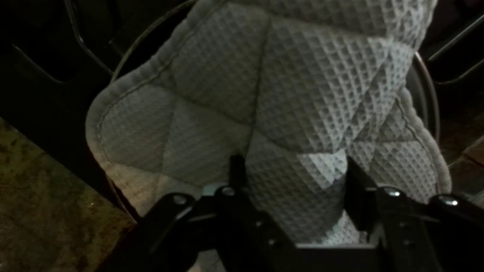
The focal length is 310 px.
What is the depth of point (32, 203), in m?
0.328
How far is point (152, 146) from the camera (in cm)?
17.5
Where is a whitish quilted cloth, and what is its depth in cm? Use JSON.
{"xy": [270, 84], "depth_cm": 13.7}
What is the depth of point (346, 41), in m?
0.124
